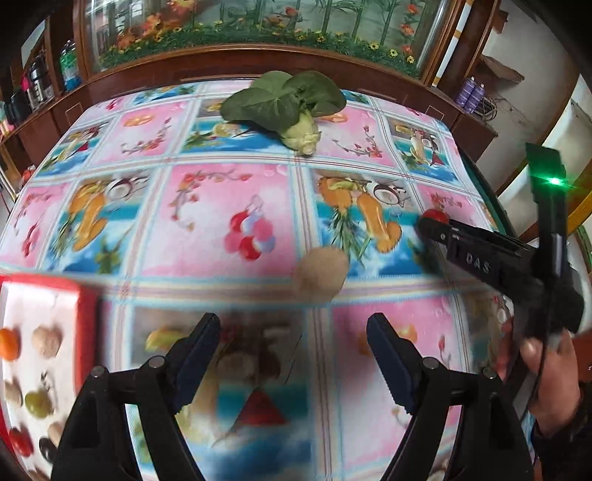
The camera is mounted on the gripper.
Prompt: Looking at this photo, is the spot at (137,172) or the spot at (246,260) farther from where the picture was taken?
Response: Between the spot at (137,172) and the spot at (246,260), the object deeper in the scene is the spot at (137,172).

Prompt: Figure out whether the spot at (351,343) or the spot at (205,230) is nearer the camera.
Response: Between the spot at (205,230) and the spot at (351,343), the one more in the foreground is the spot at (351,343).

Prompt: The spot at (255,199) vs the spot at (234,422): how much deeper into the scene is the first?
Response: The additional distance from the camera to the spot at (255,199), beyond the spot at (234,422), is 8.3 centimetres.

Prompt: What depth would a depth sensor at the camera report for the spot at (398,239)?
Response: Judging by eye, the spot at (398,239) is 19.7 centimetres from the camera.

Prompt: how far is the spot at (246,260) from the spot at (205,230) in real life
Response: The segment joining the spot at (205,230) and the spot at (246,260) has a length of 4.4 centimetres.

